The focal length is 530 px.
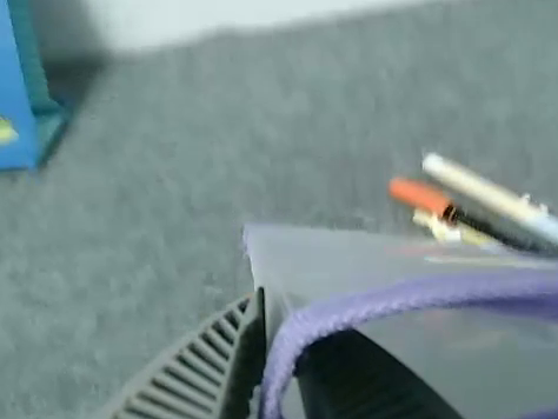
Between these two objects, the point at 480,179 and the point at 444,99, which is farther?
the point at 444,99

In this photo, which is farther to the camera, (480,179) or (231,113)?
(231,113)

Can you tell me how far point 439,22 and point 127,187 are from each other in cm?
28.5

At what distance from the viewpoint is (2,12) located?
1.252 ft

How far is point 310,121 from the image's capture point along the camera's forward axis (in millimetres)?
391

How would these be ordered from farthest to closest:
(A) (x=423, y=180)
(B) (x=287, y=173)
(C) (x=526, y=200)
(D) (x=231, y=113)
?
1. (D) (x=231, y=113)
2. (B) (x=287, y=173)
3. (A) (x=423, y=180)
4. (C) (x=526, y=200)

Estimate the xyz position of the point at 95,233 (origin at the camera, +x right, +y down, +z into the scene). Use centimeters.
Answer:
(-12.1, 1.6, 36.0)

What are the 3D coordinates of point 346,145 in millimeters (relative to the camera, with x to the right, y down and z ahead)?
(47, -45, 368)

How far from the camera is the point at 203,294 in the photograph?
1.024ft

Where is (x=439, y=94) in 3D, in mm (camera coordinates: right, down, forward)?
(117, -84, 383)

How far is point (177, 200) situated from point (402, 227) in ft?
0.500

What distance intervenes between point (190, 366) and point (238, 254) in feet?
0.746

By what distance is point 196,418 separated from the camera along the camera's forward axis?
8.5 cm

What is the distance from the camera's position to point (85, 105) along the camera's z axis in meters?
0.458

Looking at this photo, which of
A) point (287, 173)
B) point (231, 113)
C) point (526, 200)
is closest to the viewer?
point (526, 200)

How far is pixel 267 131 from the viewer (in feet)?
1.291

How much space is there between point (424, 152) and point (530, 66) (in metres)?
0.115

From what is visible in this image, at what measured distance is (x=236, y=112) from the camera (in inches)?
16.34

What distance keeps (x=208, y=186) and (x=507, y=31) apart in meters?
0.266

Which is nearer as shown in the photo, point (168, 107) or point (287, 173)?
point (287, 173)

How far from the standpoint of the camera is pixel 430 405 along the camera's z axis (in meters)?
0.089

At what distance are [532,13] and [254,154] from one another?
0.846ft

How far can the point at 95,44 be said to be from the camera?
493 mm
